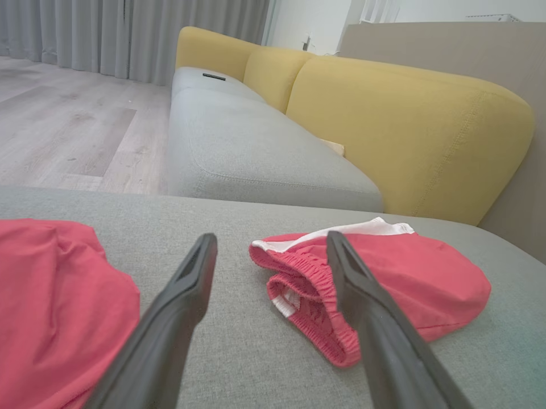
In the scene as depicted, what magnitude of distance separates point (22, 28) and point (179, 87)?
2546mm

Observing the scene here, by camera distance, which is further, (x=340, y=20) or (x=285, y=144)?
(x=340, y=20)

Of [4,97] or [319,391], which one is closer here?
[319,391]

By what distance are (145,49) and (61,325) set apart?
3750mm

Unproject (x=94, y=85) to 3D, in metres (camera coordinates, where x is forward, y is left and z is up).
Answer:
(2.527, 1.645, 1.099)

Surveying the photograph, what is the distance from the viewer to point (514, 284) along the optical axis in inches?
15.84

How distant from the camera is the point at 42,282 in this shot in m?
0.156

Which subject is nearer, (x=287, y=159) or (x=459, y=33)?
(x=287, y=159)

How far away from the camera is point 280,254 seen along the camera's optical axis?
249 mm

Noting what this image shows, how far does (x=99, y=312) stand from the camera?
16.7 centimetres

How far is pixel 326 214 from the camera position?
1.523ft

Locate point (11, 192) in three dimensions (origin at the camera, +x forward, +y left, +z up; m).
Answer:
(0.322, 0.318, 0.015)

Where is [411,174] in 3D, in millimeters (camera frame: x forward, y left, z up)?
(780, -387, 85)

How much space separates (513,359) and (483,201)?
2.238 ft

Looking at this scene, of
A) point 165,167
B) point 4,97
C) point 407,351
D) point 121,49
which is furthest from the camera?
point 121,49

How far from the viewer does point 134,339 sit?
0.199ft

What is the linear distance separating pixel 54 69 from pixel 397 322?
148.34 inches

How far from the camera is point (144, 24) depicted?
9.941ft

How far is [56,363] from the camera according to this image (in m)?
0.140

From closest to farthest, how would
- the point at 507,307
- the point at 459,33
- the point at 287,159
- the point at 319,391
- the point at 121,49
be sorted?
the point at 319,391 < the point at 507,307 < the point at 287,159 < the point at 459,33 < the point at 121,49

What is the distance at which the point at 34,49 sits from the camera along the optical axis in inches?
110.49

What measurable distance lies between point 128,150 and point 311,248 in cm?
144.5

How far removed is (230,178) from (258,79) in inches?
72.91
